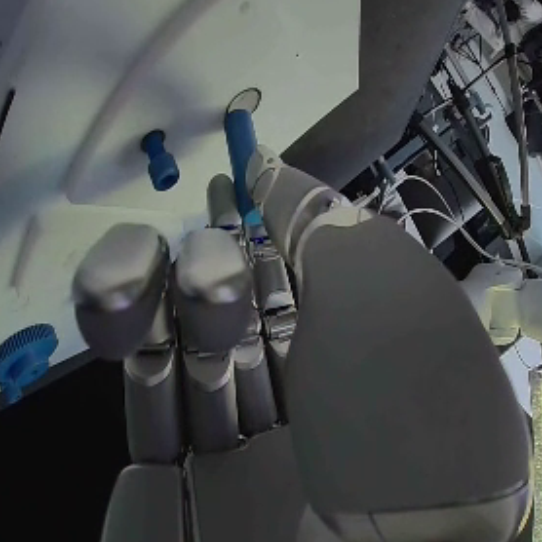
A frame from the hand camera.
quick check: point (328, 143) or point (359, 149) closer to cam? Return JSON.
Answer: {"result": "point (328, 143)"}
I need to know which is nearer the camera, point (519, 279) or point (285, 141). Return JSON.
Answer: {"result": "point (285, 141)"}
What's the range from the camera to point (176, 153) in centimeters? Return JSON.
Answer: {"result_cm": 13.3}
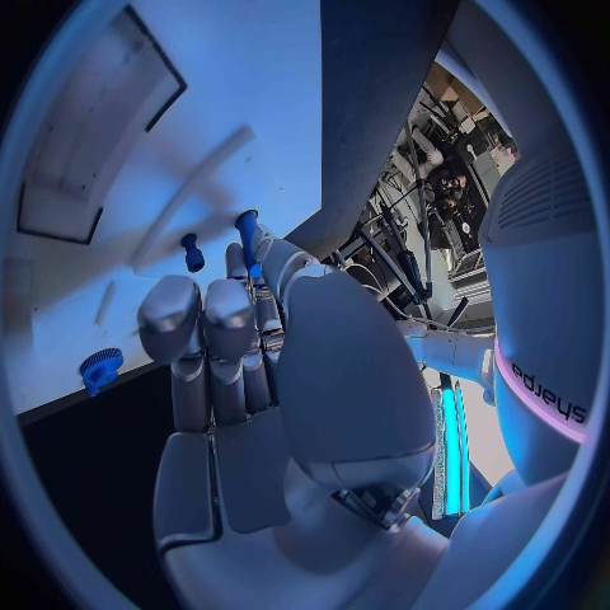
quick check: the small blue peg at (247, 229) or point (254, 131) closer to cam? Return JSON.
Answer: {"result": "point (254, 131)"}
I need to know which is nearer the camera, point (238, 231) or point (205, 276). Return JSON.
Answer: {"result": "point (238, 231)"}
What's the range from the camera to point (338, 148) in centimeters? Return JSON.
Answer: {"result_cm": 14.0}
